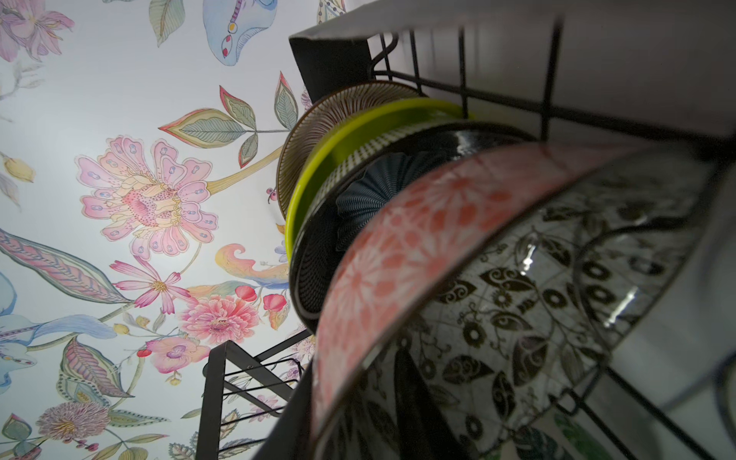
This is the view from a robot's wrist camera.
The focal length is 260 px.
Estimate the camera's range to point x=232, y=357. Report lengths in inches.

10.4 inches

Are the camera and point x=224, y=265 separated by more than 9 inches?

yes

What's the straight distance from point x=63, y=42 over to point x=225, y=210? Report lengths in inches.

8.0 inches

How much farther from the viewer is point x=225, y=210 than point x=63, y=42? Report lengths in inches.

4.8 inches

